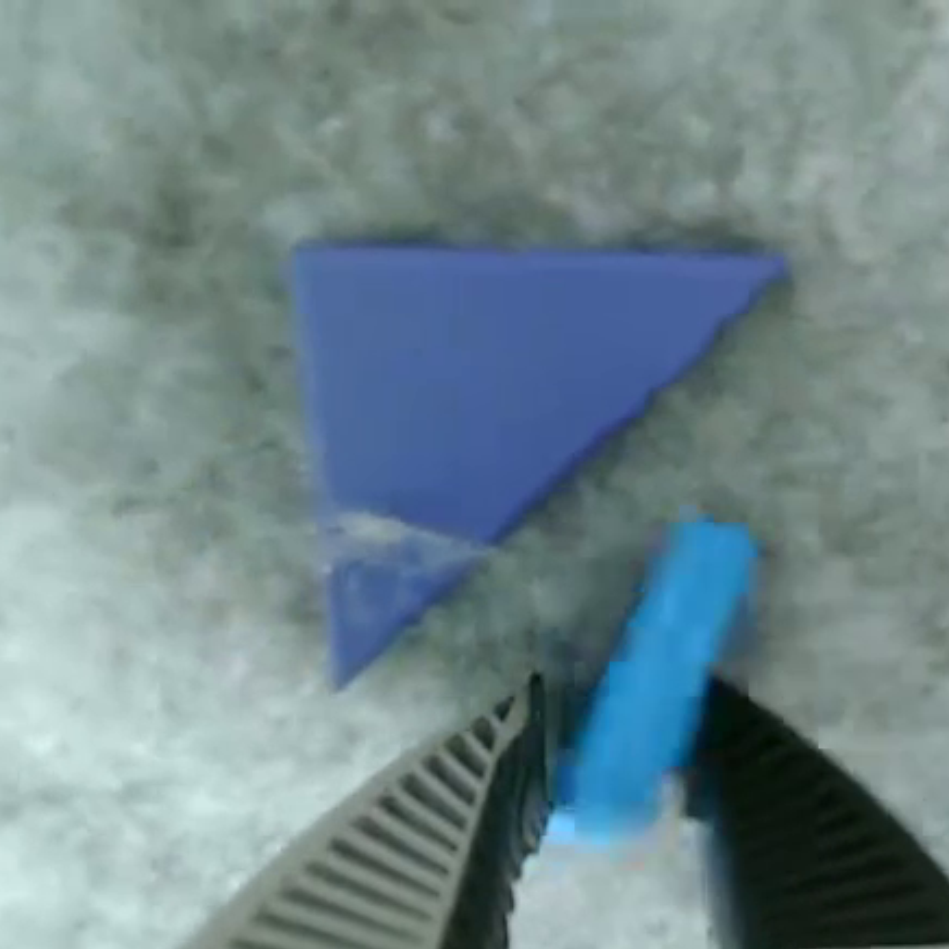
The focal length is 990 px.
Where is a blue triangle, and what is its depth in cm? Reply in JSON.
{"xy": [466, 371], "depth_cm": 9.4}
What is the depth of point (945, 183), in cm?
9.6
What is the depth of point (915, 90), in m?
0.09
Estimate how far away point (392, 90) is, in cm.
9.3
